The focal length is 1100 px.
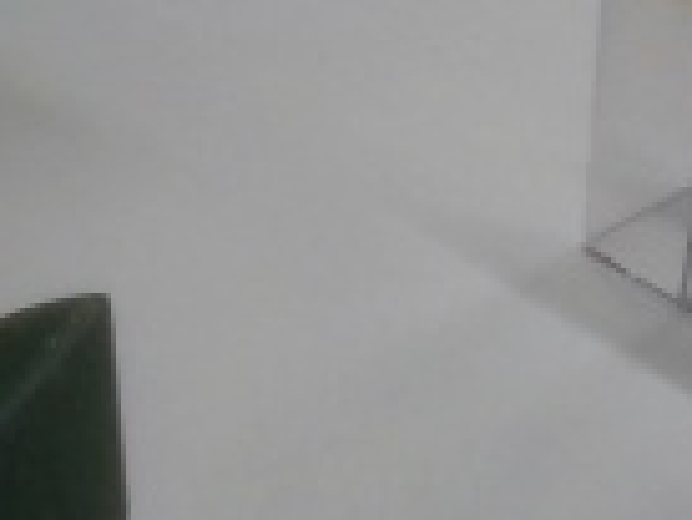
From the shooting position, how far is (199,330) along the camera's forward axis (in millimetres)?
317

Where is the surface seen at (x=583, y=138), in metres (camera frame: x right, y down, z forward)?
(0.087, -0.044, 0.399)

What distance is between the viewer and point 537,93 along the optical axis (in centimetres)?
43.0

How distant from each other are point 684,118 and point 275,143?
0.547 feet

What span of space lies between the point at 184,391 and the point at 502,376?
0.085 m

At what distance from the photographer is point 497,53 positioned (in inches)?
18.12

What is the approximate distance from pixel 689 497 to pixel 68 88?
0.978 feet

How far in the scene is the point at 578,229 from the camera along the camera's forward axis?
350 millimetres

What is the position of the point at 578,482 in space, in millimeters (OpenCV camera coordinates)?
(56, 54, 261)

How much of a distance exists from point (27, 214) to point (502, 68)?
0.644 feet

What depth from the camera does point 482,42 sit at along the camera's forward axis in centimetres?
47.0

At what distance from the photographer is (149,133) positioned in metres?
0.414

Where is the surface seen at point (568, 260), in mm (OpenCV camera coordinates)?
(69, 0, 336)

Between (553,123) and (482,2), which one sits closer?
(553,123)

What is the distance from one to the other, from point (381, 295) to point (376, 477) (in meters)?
0.073

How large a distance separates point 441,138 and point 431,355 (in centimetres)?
12.4

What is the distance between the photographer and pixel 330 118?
418 millimetres

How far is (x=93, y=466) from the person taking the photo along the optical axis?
8.6 centimetres

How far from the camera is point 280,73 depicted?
0.452 m
